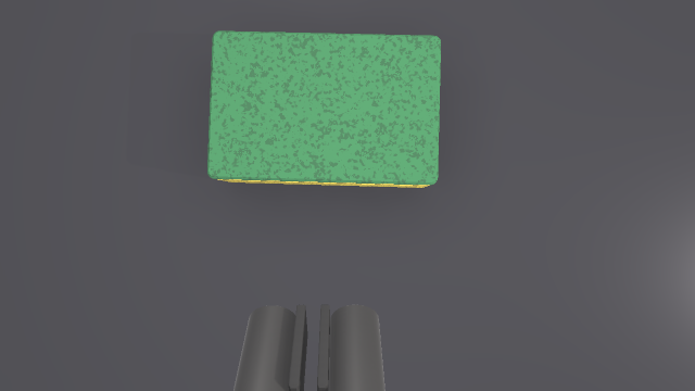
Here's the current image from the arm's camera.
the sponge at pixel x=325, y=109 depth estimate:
19.8 cm
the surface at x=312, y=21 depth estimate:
23.0 cm
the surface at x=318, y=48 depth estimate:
19.9 cm
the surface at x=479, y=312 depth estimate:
22.3 cm
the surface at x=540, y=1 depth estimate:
22.8 cm
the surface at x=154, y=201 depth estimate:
22.8 cm
